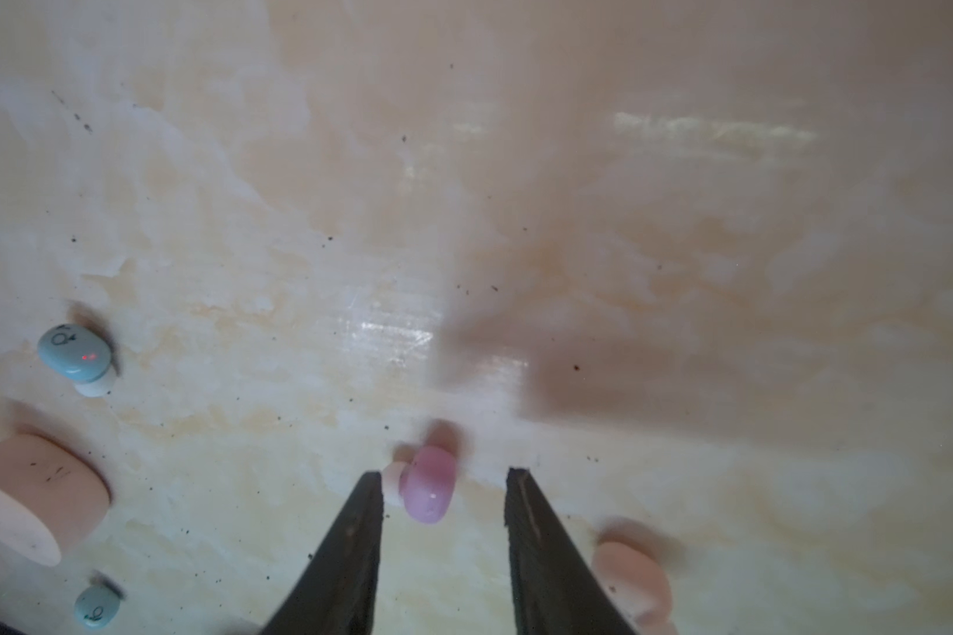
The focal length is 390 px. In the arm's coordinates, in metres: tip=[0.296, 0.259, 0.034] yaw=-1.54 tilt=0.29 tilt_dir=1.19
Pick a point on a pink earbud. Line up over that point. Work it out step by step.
Pink earbud: pixel (632, 577)
Where the gripper would land: (463, 428)
Offset right in the picture ≈ 0.049 m
Offset up in the picture ≈ -0.030 m
Picture right, in the arm's axes = (cos(yaw), sin(yaw)) = (cos(-1.54), sin(-1.54)) = (0.031, -1.000)
Picture up, in the arm's axes = (-sin(yaw), cos(yaw)) = (1.000, 0.031)
Move = offset right × picture right + offset up × picture up = 0.049 × (0.031, -1.000) + (-0.030) × (1.000, 0.031) = (-0.028, -0.050) m
Target = tip + move = (0.296, 0.259) + (-0.028, -0.050) = (0.268, 0.209) m
Length of the move = √((-0.028)² + (-0.050)²) = 0.057 m
Lined up to begin with (within 0.02 m)? 0.057 ≥ 0.02, so no
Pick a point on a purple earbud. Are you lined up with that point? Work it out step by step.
Purple earbud: pixel (427, 492)
Where the gripper would land: (463, 428)
Offset right in the picture ≈ -0.007 m
Offset up in the picture ≈ -0.012 m
Picture right, in the arm's axes = (cos(yaw), sin(yaw)) = (cos(-1.54), sin(-1.54)) = (0.031, -1.000)
Picture up, in the arm's axes = (-sin(yaw), cos(yaw)) = (1.000, 0.031)
Move = offset right × picture right + offset up × picture up = -0.007 × (0.031, -1.000) + (-0.012) × (1.000, 0.031) = (-0.012, 0.007) m
Target = tip + move = (0.296, 0.259) + (-0.012, 0.007) = (0.284, 0.266) m
Length of the move = √((-0.012)² + 0.007²) = 0.014 m
Lined up (within 0.02 m)? 0.014 < 0.02, so yes
